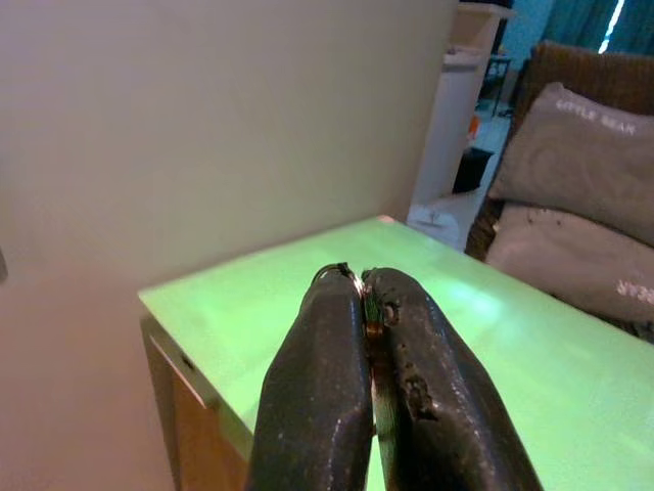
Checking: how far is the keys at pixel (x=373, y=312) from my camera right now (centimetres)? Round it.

7

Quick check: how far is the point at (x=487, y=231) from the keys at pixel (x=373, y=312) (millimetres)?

881

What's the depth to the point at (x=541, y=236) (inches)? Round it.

31

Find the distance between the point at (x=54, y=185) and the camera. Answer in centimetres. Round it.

36

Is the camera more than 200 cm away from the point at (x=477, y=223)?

No

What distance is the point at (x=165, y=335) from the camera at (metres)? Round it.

0.44

